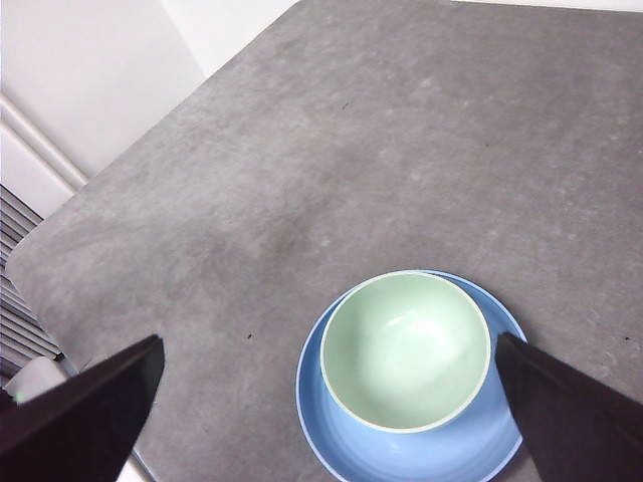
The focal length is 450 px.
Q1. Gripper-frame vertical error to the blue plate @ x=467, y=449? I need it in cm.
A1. down: 20.5 centimetres

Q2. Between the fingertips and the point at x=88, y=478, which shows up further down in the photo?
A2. the point at x=88, y=478

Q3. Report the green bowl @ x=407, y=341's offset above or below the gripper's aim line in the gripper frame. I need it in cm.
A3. down: 16.5 centimetres

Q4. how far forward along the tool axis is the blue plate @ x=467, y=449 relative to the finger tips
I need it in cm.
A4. 16.3 centimetres

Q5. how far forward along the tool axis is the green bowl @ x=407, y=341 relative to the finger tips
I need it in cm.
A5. 24.8 centimetres

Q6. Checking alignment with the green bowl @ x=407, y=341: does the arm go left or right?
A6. right

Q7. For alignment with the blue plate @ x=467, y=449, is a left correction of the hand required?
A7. nope

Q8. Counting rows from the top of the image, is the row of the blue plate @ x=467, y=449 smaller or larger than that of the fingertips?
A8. larger

